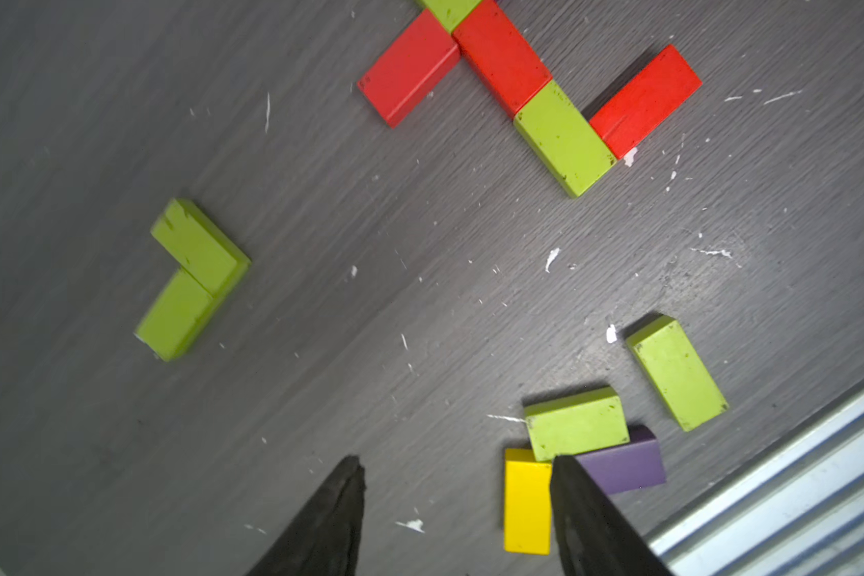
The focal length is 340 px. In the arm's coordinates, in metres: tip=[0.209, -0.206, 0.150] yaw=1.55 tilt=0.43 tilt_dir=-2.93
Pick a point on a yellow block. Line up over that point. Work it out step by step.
Yellow block: at (529, 473)
Going straight down, the gripper lands at: (473, 354)
Error right in the image ~ 0.036 m
Error up in the image ~ -0.071 m
Image right, in the arm's axes = (cos(yaw), sin(yaw)) = (cos(1.55), sin(1.55)) = (0.021, 1.000)
Image up, in the arm's axes = (-sin(yaw), cos(yaw)) = (-1.000, 0.021)
Move = error right * image right + error up * image up = 0.036 * (0.021, 1.000) + (-0.071) * (-1.000, 0.021) = (0.072, 0.035) m
Target = tip + move = (0.209, -0.206) + (0.072, 0.035) = (0.281, -0.171) m
Distance to move = sqrt(0.072**2 + 0.035**2) = 0.080 m
Lined up already (within 0.02 m)? 0.080 >= 0.02, so no
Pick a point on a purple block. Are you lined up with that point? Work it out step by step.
Purple block: at (623, 467)
Going straight down, the gripper lands at: (473, 354)
Error right in the image ~ 0.094 m
Error up in the image ~ -0.064 m
Image right, in the arm's axes = (cos(yaw), sin(yaw)) = (cos(1.55), sin(1.55)) = (0.021, 1.000)
Image up, in the arm's axes = (-sin(yaw), cos(yaw)) = (-1.000, 0.021)
Move = error right * image right + error up * image up = 0.094 * (0.021, 1.000) + (-0.064) * (-1.000, 0.021) = (0.066, 0.093) m
Target = tip + move = (0.209, -0.206) + (0.066, 0.093) = (0.275, -0.113) m
Distance to move = sqrt(0.066**2 + 0.093**2) = 0.114 m
Lined up (within 0.02 m)? 0.114 >= 0.02, so no
